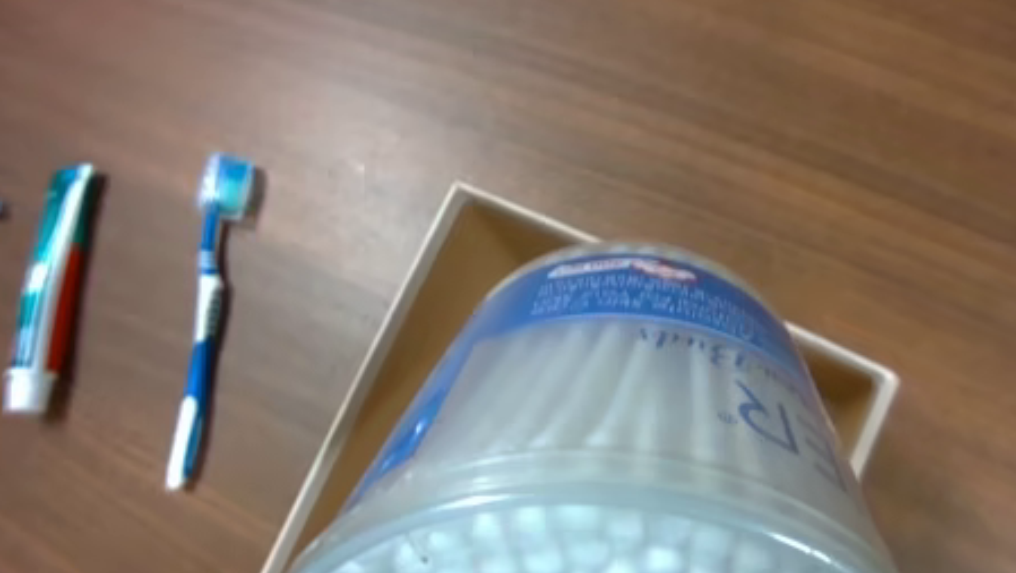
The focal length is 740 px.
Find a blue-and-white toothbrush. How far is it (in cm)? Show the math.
Pixel: (227, 180)
Edge pixels: (165, 481), (232, 158)
Size in pixels = √((232 - 165)² + (481 - 158)²) = 330 px
True size ≈ 18.3 cm
Distance from the camera = focal length · true size / size in pixels = 740 · 18.3 / 330 = 41.0 cm
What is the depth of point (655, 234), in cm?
38.8
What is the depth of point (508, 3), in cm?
41.7
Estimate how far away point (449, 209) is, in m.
0.296
